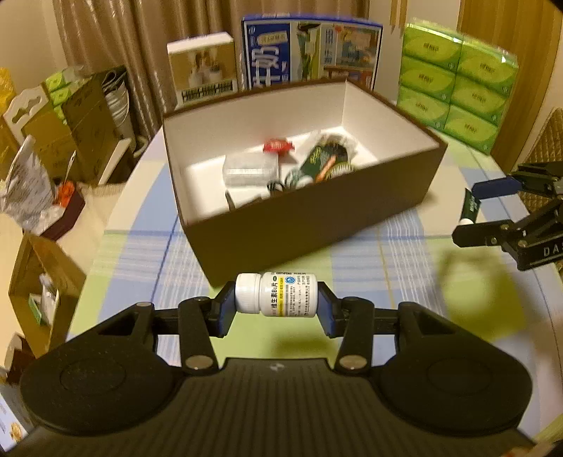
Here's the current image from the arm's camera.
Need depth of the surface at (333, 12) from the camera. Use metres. 0.991 m
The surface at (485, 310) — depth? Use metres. 0.250 m
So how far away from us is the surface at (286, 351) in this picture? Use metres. 0.247 m
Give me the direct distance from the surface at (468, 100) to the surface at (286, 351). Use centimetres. 59.7 cm
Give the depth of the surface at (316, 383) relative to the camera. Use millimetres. 53 mm
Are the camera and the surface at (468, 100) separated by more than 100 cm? no
